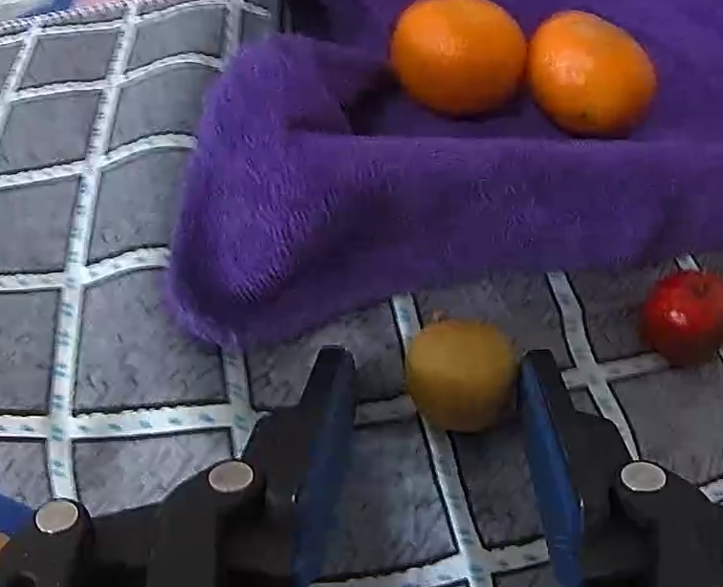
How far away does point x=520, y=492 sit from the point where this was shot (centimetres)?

11.4

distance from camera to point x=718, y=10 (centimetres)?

23.0

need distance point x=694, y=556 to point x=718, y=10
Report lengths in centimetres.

28.1

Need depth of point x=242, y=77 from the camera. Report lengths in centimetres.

12.3

